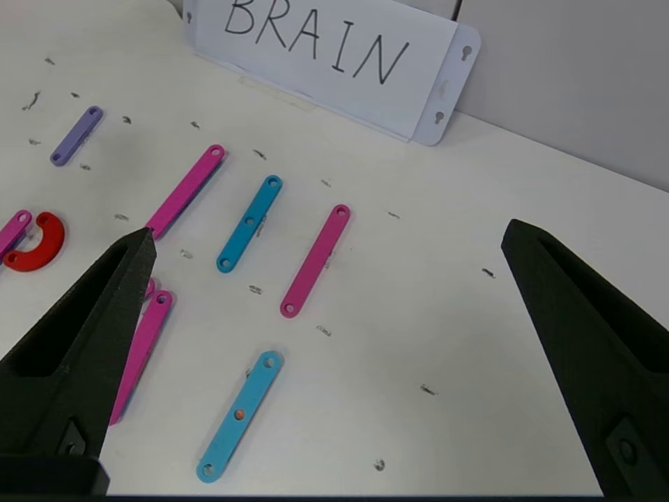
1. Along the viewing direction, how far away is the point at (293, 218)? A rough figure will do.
47cm
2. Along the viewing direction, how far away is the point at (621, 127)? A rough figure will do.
45cm
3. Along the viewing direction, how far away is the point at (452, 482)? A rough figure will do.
37cm
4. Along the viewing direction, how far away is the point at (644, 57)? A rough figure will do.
39cm
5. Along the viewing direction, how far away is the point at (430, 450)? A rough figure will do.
38cm
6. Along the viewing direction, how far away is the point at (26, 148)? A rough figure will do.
50cm
